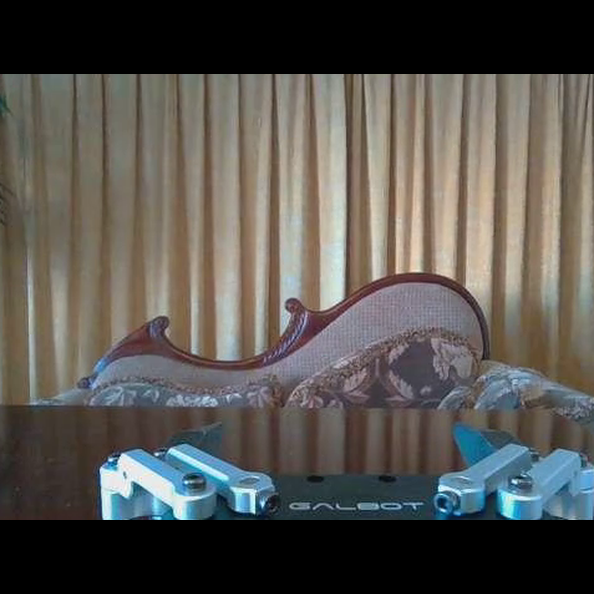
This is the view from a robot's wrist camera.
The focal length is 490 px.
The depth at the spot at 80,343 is 2.63 m.
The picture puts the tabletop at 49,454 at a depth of 0.63 m.
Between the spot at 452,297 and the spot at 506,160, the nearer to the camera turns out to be the spot at 452,297.
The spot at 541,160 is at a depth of 2.53 m.
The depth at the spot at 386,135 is 2.55 m.
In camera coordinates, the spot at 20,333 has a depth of 2.63 m.
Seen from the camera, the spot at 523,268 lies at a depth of 2.54 m.
